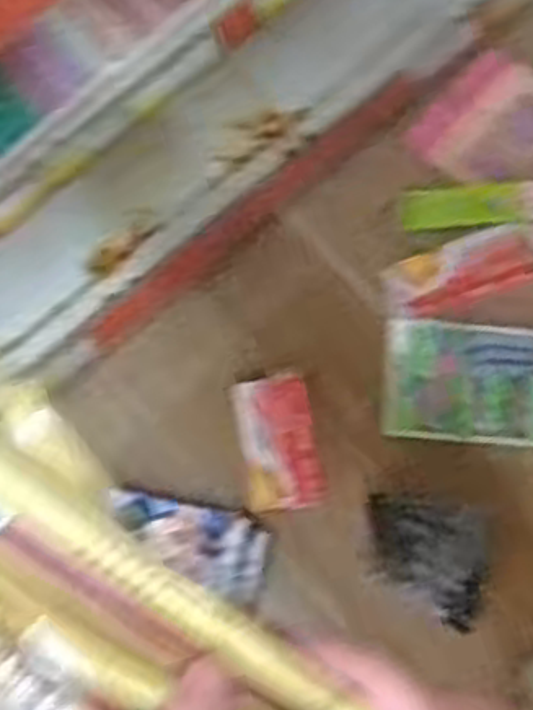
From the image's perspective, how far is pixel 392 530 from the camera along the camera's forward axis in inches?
53.46

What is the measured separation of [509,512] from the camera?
1360 mm

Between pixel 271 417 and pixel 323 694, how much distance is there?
0.966 metres

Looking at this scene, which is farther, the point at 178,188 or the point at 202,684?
the point at 178,188

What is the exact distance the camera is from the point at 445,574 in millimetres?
1349

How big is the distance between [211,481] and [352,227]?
0.364 metres

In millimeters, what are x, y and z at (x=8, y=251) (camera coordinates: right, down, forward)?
(-279, -112, 1275)

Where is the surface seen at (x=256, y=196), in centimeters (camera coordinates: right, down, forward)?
(-1.1, -19.0, 141.2)

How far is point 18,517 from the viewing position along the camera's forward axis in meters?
0.377

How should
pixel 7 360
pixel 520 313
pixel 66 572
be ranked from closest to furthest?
1. pixel 66 572
2. pixel 7 360
3. pixel 520 313

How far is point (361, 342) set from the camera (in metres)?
1.470

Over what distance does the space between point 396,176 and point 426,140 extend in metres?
0.193

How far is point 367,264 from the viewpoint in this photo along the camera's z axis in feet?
4.810

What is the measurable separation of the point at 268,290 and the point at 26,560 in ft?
3.553

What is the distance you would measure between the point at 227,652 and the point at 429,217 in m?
1.107

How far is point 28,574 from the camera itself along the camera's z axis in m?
0.381

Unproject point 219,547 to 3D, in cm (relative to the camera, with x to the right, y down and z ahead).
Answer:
(-5.2, 21.4, 128.8)

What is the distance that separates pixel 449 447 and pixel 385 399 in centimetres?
9.3

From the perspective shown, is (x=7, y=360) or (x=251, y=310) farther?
(x=251, y=310)

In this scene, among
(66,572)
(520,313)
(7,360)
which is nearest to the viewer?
(66,572)

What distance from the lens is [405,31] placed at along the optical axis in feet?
4.542

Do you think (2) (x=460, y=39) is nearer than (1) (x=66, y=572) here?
No

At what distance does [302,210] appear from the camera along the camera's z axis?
4.691 feet
